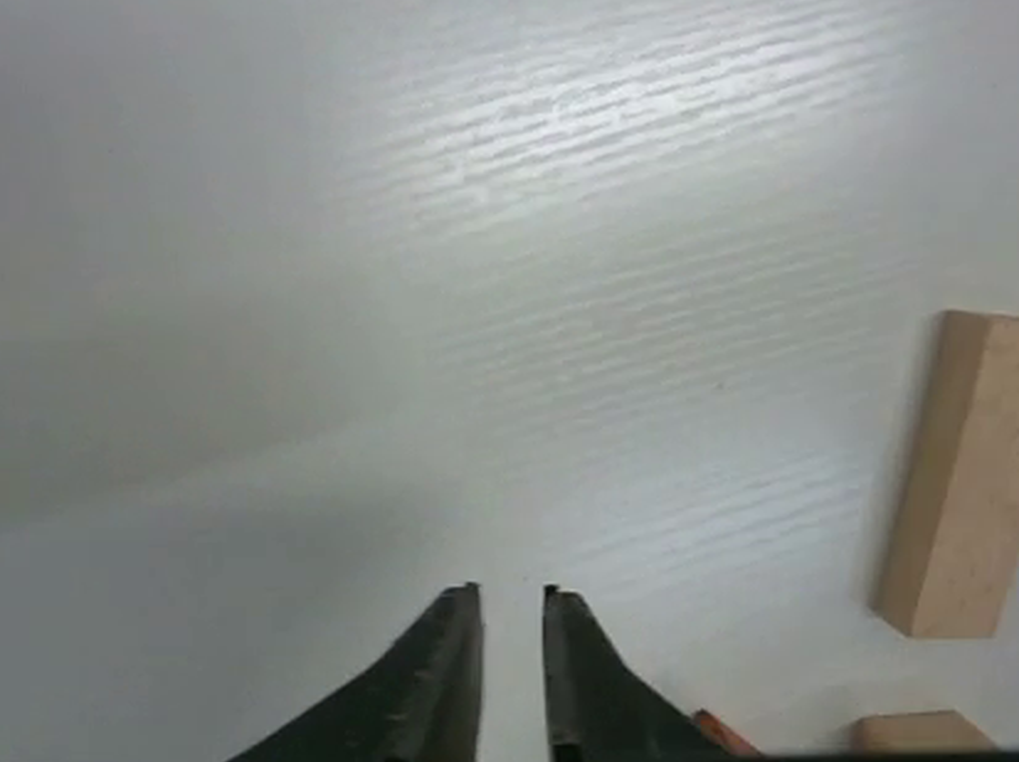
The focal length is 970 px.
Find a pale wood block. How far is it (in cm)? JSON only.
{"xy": [1000, 371], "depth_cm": 20.6}
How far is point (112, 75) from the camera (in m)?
0.159
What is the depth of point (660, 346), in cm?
19.8
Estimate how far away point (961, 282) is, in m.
0.210
